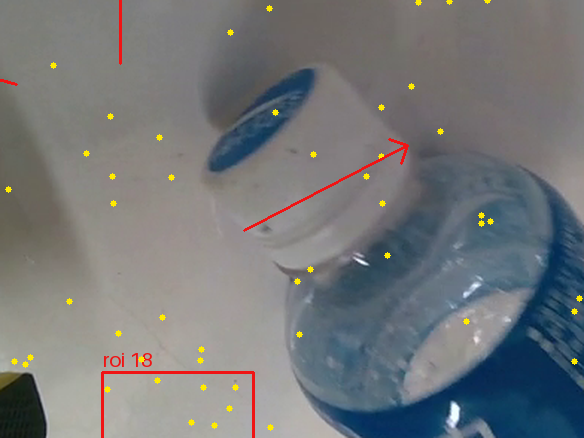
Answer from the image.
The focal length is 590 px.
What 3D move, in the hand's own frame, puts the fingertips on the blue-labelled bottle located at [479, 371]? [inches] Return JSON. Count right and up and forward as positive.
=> {"right_in": 0.9, "up_in": 0.2, "forward_in": 0.0}
